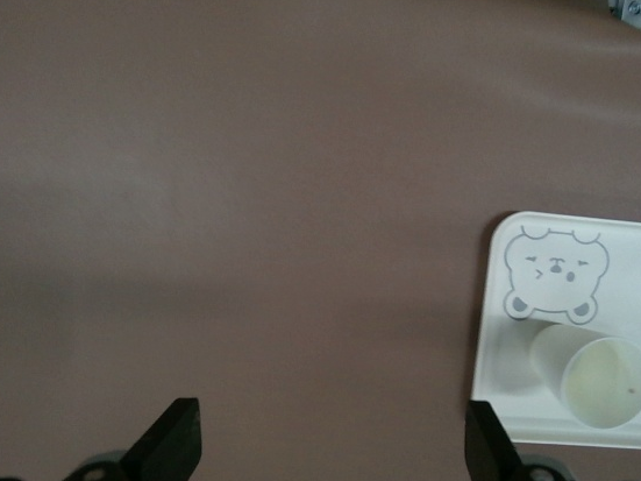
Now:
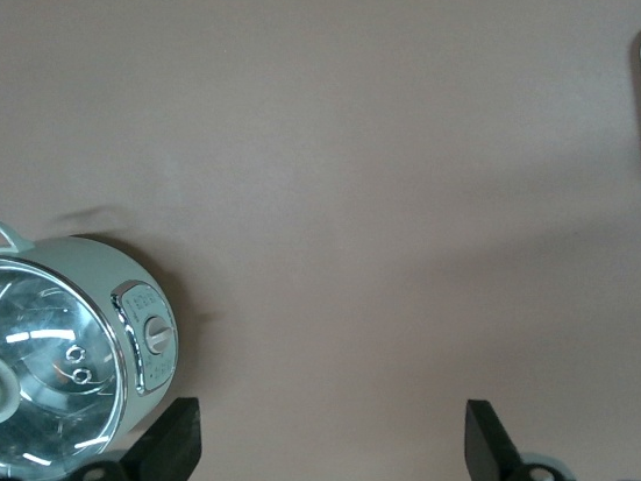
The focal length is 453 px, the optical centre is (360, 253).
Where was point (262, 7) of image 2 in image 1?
[60, 30]
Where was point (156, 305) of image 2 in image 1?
out of view
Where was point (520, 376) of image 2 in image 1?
out of view
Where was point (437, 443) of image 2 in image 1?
out of view
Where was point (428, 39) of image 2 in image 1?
[256, 140]
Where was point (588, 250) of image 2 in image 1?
[377, 443]
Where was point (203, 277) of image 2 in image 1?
out of view
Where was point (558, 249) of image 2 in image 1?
[343, 432]
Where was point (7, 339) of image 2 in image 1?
out of view
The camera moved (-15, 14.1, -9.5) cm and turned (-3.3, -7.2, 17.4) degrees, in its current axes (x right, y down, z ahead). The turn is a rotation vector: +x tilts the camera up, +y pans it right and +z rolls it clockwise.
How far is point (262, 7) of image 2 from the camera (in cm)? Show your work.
Same point in image 1: (60, 30)
Lens distortion: small
Corrected for the turn = (60, 30) rotated by (3.3, 7.2, -17.4) degrees = (78, 104)
Parallax in x = 78 - 262 = -184 px
Pixels from centre = 78 - 360 = -282 px
Depth = (focal length * move right - pixels from centre * move ahead) / parallax = (453 * (-15) - (-282) * (-9.5)) / (-184) = (-6795 - 2679) / (-184) = -9474 / (-184) = 51.5 cm
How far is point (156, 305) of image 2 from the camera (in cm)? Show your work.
Same point in image 1: out of view, so can't triangulate
Estimated depth: about 49.8 cm
